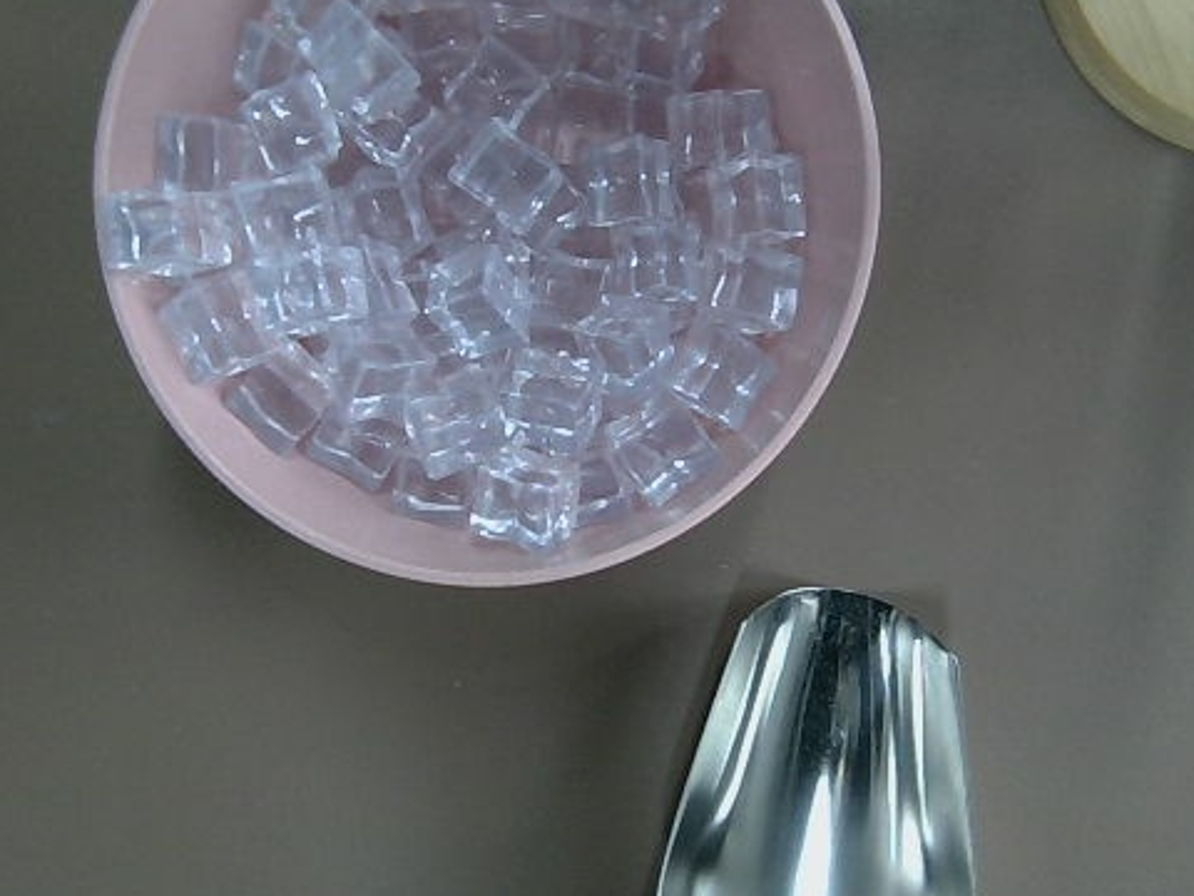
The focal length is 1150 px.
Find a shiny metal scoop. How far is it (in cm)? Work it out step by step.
Position in the image: (814, 892)
Opposite edges: (670, 837), (968, 837)
Span in the image = 968 - 670 = 298 px
Actual span ≈ 9.3 cm
Depth = focal length × actual span / span in the image = 1150 × 9.3 / 298 = 35.9 cm
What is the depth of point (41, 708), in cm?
39.9
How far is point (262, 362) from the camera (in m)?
0.315
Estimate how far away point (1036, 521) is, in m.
0.380
